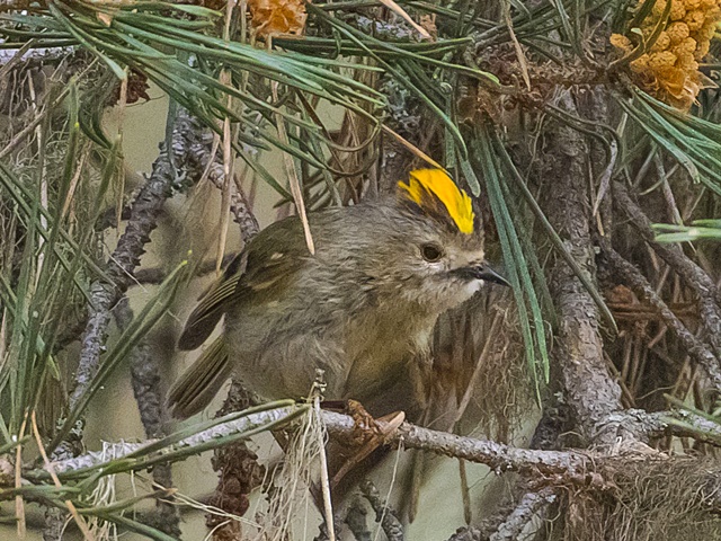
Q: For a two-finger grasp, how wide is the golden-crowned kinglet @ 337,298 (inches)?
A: The golden-crowned kinglet @ 337,298: about 1.7 in.
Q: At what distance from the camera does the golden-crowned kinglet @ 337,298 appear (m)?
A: The camera is 0.384 m from the golden-crowned kinglet @ 337,298.
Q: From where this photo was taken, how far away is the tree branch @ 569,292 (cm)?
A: The depth is 35.5 cm.
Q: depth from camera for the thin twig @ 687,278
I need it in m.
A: It's 0.370 m away.
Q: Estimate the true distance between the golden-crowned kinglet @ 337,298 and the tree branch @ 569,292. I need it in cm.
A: Approximately 5.9 cm.
